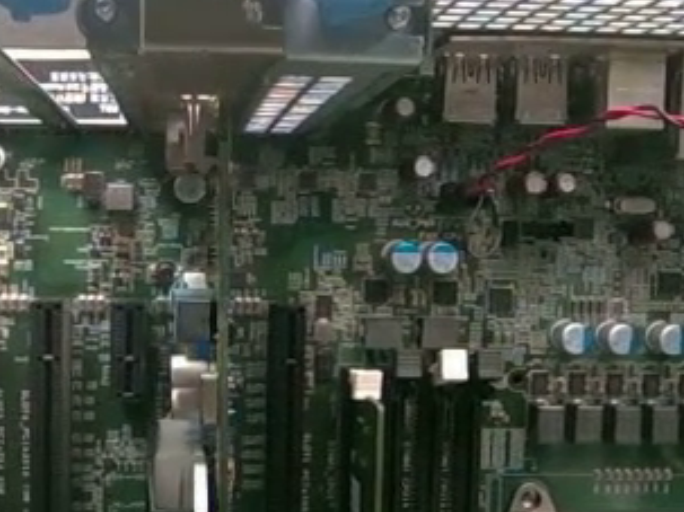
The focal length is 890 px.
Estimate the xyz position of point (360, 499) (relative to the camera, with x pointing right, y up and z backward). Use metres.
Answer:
(0.004, -0.060, -0.222)

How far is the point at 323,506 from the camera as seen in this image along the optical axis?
0.237 metres

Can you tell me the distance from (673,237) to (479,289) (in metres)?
0.054

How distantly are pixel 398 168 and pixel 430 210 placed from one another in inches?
0.55

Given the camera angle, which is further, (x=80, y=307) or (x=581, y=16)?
(x=80, y=307)

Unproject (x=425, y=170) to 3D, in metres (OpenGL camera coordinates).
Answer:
(0.020, 0.022, -0.230)

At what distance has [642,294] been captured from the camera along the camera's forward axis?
0.825 ft

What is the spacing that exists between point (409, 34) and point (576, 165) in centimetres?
12.9

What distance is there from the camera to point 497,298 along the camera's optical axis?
0.244 metres

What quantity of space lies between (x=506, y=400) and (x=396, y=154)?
72mm

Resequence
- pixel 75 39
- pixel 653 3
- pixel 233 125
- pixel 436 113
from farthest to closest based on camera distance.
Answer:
pixel 436 113, pixel 233 125, pixel 653 3, pixel 75 39

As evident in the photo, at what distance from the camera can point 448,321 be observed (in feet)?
0.790

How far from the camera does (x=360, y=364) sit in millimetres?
239

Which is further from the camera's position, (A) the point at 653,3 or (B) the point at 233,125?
(B) the point at 233,125

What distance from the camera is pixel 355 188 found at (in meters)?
0.237

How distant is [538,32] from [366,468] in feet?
0.355

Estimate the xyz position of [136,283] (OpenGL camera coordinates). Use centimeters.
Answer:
(-5.4, -0.7, -22.8)

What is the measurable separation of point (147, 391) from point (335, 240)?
63 mm

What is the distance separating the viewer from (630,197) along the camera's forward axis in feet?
0.819

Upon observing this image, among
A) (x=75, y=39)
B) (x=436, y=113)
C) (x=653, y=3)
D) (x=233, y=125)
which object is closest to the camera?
(x=75, y=39)

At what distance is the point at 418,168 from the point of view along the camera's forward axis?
0.230 m

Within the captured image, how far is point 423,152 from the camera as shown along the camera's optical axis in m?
0.239

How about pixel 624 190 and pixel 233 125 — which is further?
pixel 624 190
